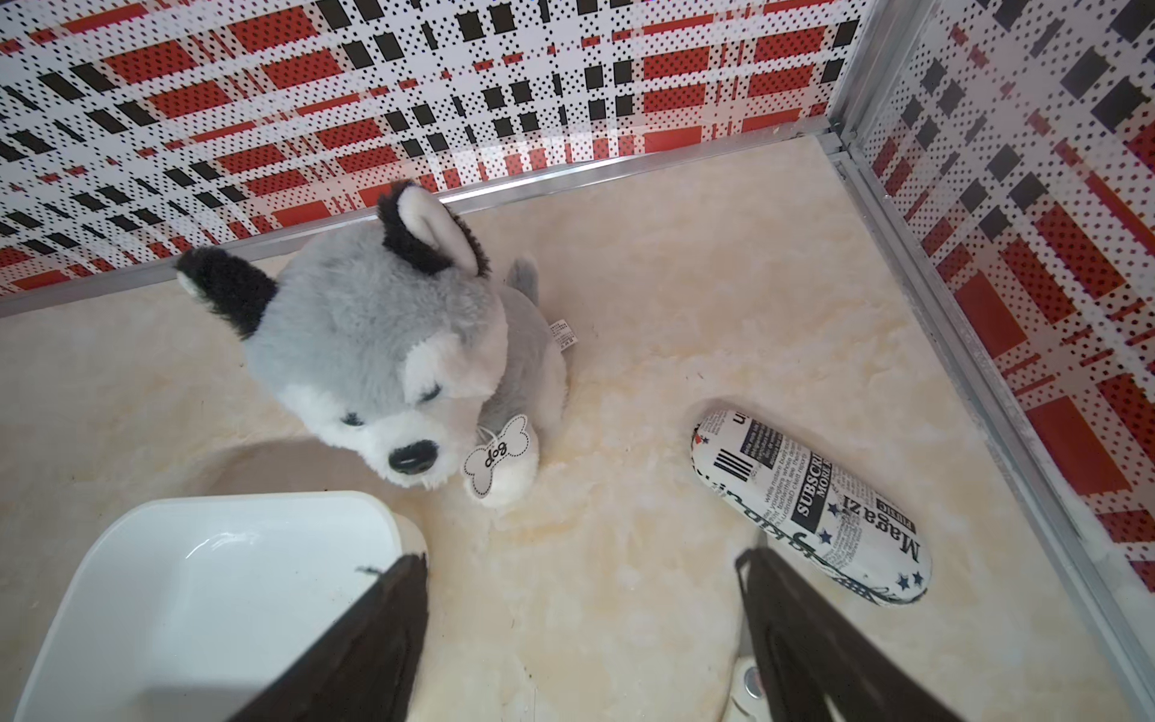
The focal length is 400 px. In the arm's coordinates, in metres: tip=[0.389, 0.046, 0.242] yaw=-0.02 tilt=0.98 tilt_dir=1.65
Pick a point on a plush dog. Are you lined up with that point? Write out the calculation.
Plush dog: pixel (406, 354)
Going straight down, the gripper lands at: (626, 592)
Offset right in the image ≈ -0.078 m
Offset up in the image ≈ 0.078 m
Image right, in the arm's axes = (cos(yaw), sin(yaw)) = (cos(-0.02), sin(-0.02)) = (1.000, -0.020)
Image up, in the arm's axes = (-sin(yaw), cos(yaw)) = (0.020, 1.000)
Move = offset right * image right + offset up * image up = -0.078 * (1.000, -0.020) + 0.078 * (0.020, 1.000) = (-0.076, 0.080) m
Goal = tip + move = (0.389, 0.046) + (-0.076, 0.080) = (0.313, 0.126) m
Length of the move = sqrt((-0.076)^2 + 0.080^2) = 0.110 m
Lined up (within 0.02 m)? 0.110 >= 0.02, so no
